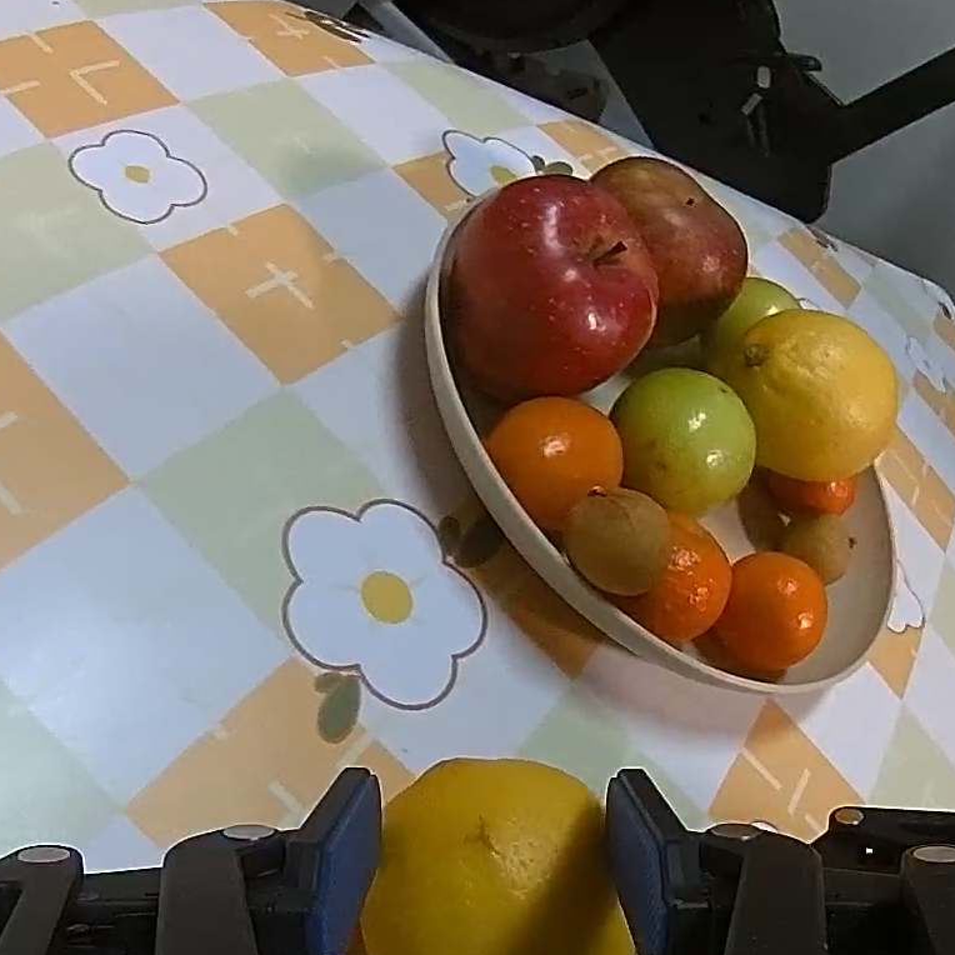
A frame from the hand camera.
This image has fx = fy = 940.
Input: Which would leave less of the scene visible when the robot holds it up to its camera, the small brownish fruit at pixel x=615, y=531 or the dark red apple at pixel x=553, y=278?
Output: the dark red apple
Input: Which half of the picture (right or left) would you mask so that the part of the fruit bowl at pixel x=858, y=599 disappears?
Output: right
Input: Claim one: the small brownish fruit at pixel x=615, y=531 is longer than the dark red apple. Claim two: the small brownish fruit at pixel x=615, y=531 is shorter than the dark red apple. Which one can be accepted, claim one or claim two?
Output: claim two
